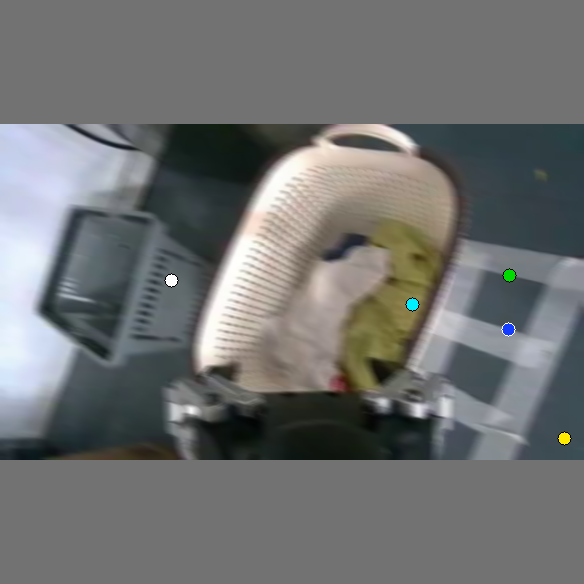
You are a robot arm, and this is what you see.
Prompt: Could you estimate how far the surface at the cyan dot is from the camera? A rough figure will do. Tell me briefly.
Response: 396 mm from the camera.

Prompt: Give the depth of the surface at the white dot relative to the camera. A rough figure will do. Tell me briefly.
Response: It's roughly 624 mm from the lens.

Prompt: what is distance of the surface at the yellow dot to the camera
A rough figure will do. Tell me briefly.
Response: I'd say 359 mm.

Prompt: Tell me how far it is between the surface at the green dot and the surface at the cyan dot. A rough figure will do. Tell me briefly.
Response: approx 151 mm

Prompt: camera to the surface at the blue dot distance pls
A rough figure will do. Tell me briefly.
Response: Estimated at 406 mm.

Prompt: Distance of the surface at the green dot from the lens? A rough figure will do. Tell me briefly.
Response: 417 mm, roughly.

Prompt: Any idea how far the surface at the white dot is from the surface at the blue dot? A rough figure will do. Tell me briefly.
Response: Around 591 mm.

